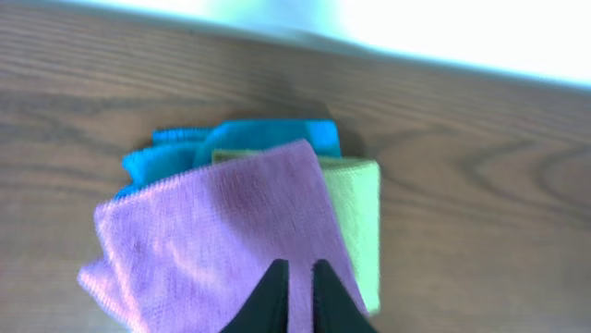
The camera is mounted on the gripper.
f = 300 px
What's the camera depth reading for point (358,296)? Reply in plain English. It's 203 millimeters away.
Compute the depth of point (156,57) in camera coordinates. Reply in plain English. That's 272 millimeters.
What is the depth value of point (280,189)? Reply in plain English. I'd estimate 187 millimeters.
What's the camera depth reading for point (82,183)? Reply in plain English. Somewhere near 248 millimeters.
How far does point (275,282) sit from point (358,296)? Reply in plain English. I'd say 149 millimeters.
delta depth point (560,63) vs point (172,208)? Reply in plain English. Point (560,63) sits 156 millimeters further back.
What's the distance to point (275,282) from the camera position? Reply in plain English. Somewhere near 75 millimeters.
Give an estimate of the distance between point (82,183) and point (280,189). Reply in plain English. They're about 179 millimeters apart.
